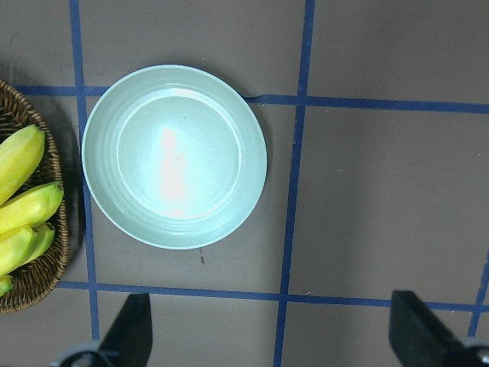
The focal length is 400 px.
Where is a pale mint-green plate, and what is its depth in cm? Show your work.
Location: (175, 153)
Opposite edges: (82, 157), (266, 157)
Apparent size = 266 - 82 = 184 px
Real size: about 19.5 cm
Distance = focal length * real size / apparent size = 400 * 19.5 / 184 = 42.4 cm
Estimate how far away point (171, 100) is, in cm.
42.1
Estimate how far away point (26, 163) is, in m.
0.387
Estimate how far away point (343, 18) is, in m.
0.399
